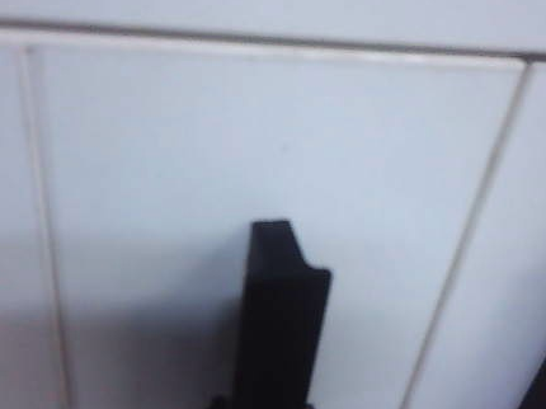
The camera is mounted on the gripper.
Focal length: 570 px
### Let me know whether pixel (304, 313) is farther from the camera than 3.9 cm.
Yep

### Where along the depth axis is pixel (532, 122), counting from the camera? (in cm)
Pixel (532, 122) sits about 10.4 cm away.

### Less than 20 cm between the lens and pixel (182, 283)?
Yep

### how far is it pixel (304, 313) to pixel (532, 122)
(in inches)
I get 2.2 in.

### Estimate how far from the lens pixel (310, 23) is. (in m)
0.088 m from the camera.

